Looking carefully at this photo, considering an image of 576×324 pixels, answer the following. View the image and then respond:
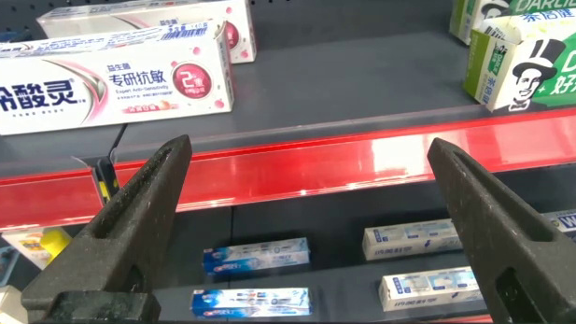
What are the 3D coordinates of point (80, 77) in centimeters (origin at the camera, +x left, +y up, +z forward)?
(15.1, 6.2, 21.9)

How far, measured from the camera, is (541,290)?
69 millimetres

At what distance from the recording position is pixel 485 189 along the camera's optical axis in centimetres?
9.8

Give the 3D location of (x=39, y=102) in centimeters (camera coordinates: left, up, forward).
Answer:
(18.9, 4.6, 22.8)

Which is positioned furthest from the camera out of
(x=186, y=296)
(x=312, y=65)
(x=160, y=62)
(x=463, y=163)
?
(x=186, y=296)

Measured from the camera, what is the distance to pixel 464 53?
289 millimetres

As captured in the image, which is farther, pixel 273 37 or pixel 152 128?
pixel 273 37

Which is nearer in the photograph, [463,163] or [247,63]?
[463,163]

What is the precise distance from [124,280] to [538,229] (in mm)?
110

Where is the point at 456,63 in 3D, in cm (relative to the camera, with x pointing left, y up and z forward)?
(-15.4, 9.1, 27.6)

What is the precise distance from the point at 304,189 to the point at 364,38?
8.09 inches

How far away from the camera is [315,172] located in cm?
22.0

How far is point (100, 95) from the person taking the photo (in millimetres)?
228

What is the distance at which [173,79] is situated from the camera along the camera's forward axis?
223mm

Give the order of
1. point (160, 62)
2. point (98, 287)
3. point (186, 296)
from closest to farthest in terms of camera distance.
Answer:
point (98, 287) < point (160, 62) < point (186, 296)

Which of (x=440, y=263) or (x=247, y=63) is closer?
(x=247, y=63)

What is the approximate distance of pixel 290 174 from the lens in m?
0.22

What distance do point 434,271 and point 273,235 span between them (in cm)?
30.1

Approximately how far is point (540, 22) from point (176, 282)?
618 mm

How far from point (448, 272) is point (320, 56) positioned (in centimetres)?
42.2

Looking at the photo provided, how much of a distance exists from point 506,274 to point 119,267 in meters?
0.10

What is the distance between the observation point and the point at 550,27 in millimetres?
186

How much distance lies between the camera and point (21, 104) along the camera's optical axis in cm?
22.8
